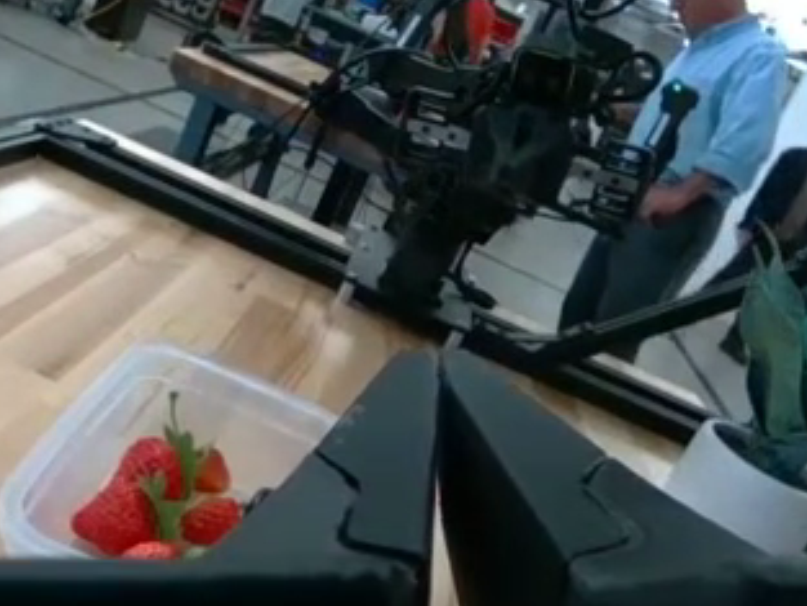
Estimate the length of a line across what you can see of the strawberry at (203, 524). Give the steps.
Actual size: about 2.6 cm
Opposite edges: (184, 537), (236, 503)
Size in the image = sqrt((236 - 184)^2 + (537 - 503)^2) = 62 px
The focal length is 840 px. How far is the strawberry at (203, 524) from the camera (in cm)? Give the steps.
Distance from the camera = focal length * actual size / size in the image = 840 * 2.6 / 62 = 35.2 cm
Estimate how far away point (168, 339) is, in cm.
54.9
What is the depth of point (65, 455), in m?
0.33
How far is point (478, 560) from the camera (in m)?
0.08
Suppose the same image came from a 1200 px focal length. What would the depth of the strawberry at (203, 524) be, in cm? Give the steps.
Distance from the camera = focal length * actual size / size in the image = 1200 * 2.6 / 62 = 50.3 cm
